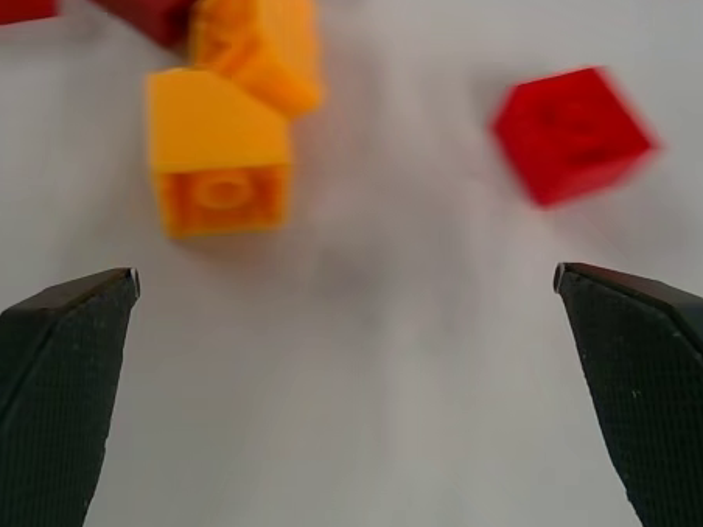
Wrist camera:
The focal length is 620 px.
Less than 20 inches between the lens and the spot at pixel (540, 165)?
=> yep
camera to the spot at pixel (405, 243) distance pls
Use inches.
=> around 7.0 inches
what is distance of the spot at pixel (159, 92) to the camera
Use inches.
=> around 5.8 inches
what is distance of the spot at pixel (299, 282) to the camera
Use inches.
=> around 6.5 inches
Need the farther of the spot at pixel (636, 324) and the spot at pixel (518, 171) from the camera.
=> the spot at pixel (518, 171)
